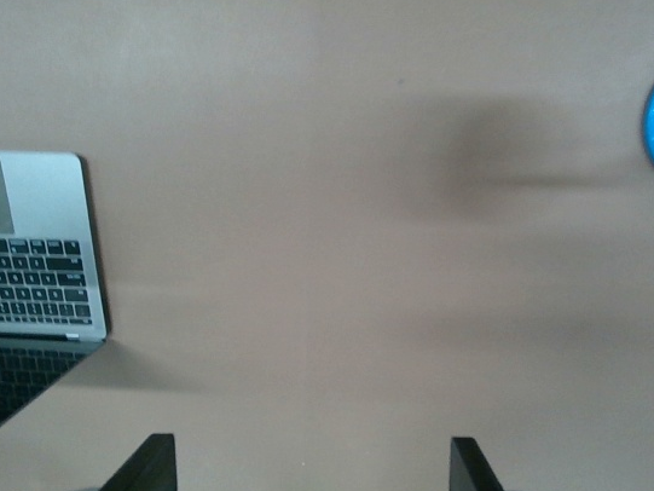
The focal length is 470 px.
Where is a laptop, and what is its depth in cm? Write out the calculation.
Position in the image: (32, 293)
Opposite edges: (33, 152), (33, 398)
Size in pixels = 398 - 152 = 246 px
True size ≈ 25.0 cm
Distance from the camera = focal length × true size / size in pixels = 470 × 25.0 / 246 = 47.8 cm
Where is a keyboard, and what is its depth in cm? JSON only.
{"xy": [12, 279], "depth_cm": 52.5}
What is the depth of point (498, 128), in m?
0.467
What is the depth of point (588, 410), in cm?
56.3
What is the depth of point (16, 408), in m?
0.413
